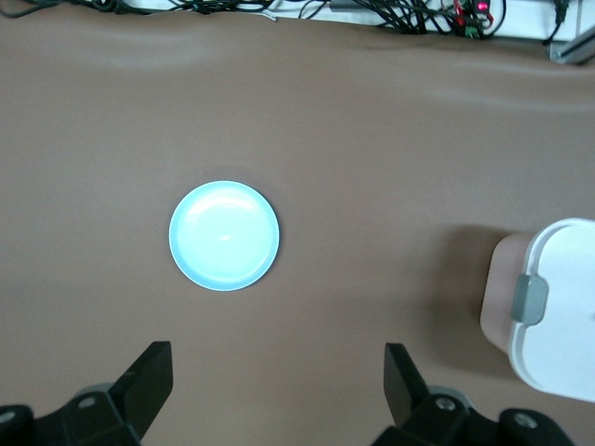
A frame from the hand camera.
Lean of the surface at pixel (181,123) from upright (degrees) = 90
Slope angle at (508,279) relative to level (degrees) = 79
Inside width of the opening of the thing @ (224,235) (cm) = 17
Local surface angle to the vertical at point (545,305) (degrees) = 84
